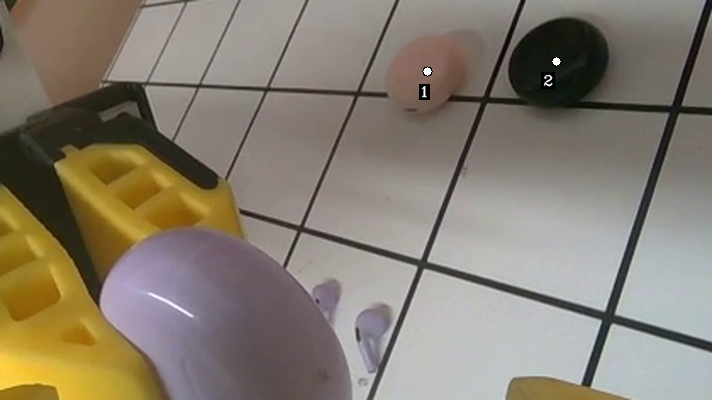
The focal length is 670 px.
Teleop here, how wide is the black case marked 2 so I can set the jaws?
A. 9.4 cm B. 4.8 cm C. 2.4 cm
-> B
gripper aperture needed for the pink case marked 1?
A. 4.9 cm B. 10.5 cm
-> A
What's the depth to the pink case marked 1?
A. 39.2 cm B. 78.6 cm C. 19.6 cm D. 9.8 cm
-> A
